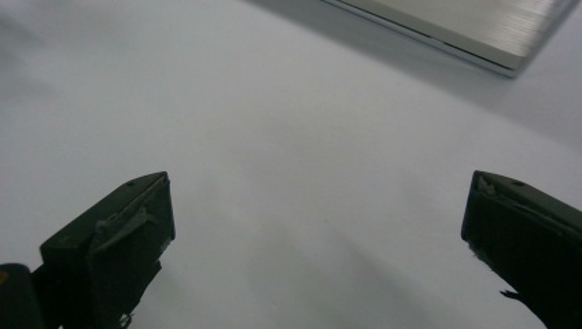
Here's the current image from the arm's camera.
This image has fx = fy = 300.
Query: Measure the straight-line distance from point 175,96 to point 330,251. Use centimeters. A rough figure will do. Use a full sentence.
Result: Measured in 3D, the distance from point 175,96 to point 330,251 is 13 cm.
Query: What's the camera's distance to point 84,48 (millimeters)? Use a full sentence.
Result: Looking through the camera, point 84,48 is about 211 mm away.
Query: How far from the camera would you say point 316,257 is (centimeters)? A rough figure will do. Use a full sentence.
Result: Measured from the camera, point 316,257 is 13 cm away.
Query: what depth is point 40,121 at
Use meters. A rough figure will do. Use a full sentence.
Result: In this image, the depth of point 40,121 is roughly 0.17 m.
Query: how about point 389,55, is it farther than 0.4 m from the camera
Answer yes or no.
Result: no
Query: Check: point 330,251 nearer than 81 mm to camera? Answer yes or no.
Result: no
